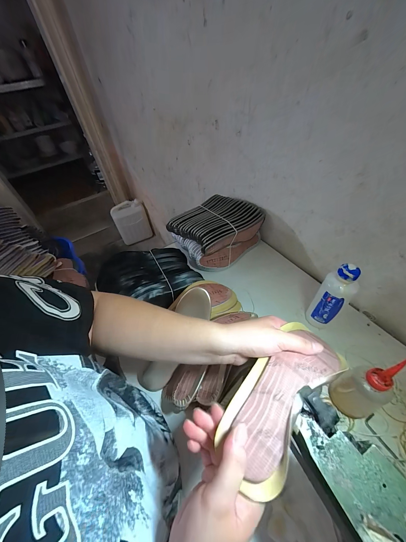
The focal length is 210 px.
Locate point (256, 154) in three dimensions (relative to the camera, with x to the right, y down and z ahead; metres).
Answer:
(0.138, -0.299, 0.543)

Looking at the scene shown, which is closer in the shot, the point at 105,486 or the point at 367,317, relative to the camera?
the point at 105,486

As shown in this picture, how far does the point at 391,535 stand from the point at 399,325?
14.60 inches

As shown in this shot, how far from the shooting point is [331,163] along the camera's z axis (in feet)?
1.291

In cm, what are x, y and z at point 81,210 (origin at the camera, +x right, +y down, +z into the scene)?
(-106.6, -53.3, 185.5)

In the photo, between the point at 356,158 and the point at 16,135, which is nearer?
the point at 356,158

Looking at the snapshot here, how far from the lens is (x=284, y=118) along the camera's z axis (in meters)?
0.430

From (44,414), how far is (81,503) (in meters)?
0.076

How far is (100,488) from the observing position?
183 millimetres

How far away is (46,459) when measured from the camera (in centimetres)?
15.6

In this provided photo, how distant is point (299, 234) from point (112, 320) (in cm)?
47.9

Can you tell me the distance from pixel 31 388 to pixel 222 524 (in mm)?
189

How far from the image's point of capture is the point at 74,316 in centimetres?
27.7

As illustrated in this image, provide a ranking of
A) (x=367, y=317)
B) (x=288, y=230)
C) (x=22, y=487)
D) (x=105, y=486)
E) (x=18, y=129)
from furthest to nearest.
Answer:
(x=18, y=129), (x=288, y=230), (x=367, y=317), (x=105, y=486), (x=22, y=487)

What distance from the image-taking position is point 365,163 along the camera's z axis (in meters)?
0.350

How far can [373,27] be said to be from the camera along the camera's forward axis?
0.265 metres

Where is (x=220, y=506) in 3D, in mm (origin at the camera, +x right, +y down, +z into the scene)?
(14, 192, 172)

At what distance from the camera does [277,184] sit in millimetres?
529

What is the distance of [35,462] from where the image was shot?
15.1cm

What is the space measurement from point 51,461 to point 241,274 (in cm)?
54.3

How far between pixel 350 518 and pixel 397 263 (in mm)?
378

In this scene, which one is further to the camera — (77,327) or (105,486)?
(77,327)

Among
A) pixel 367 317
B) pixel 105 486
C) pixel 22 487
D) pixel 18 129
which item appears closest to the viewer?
pixel 22 487
